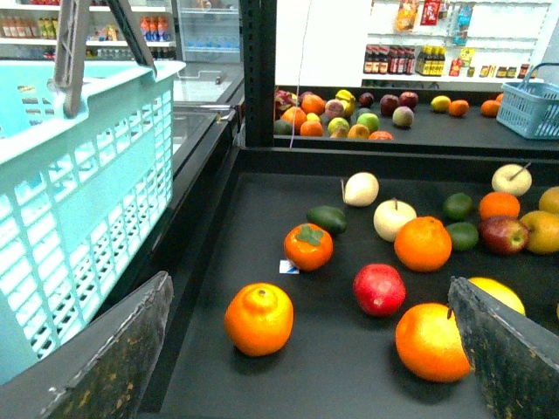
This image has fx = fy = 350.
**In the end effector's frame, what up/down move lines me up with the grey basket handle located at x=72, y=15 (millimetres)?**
You'd move 69 millimetres up.

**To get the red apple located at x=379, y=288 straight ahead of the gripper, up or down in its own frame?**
It's down.

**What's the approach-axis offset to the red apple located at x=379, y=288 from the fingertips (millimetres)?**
Close to 316 millimetres.

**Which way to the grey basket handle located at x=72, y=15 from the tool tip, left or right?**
Left, no doubt.

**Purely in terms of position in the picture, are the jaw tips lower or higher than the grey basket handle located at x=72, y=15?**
The jaw tips are lower in the picture.

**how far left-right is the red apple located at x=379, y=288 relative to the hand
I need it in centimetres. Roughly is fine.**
Maybe 14 centimetres right.

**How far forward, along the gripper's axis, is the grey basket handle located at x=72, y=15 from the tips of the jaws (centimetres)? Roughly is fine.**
About 20 centimetres along the axis.

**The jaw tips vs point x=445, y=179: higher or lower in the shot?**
In the shot, the jaw tips appear lower than point x=445, y=179.

